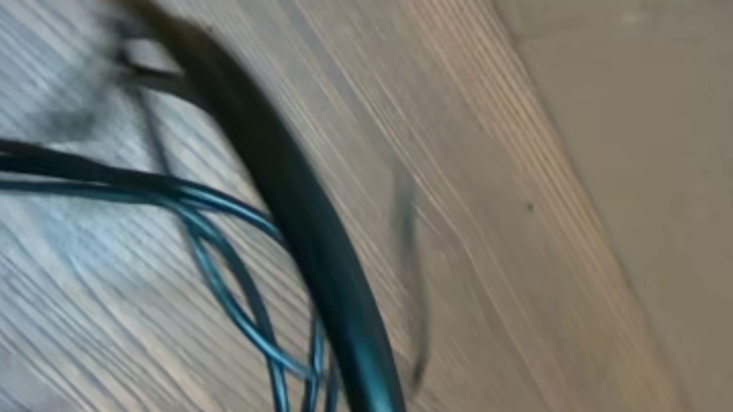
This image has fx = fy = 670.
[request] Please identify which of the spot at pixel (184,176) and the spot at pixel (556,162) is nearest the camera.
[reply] the spot at pixel (184,176)
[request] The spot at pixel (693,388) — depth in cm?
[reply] 75.4 centimetres
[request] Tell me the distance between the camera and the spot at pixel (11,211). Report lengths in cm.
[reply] 36.2 centimetres
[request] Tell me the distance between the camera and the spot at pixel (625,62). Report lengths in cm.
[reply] 51.3 centimetres
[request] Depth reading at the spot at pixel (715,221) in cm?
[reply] 56.0 centimetres
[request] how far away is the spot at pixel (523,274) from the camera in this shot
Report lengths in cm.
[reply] 59.4 centimetres
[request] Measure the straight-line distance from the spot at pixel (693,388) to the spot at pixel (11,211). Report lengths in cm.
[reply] 73.0 centimetres
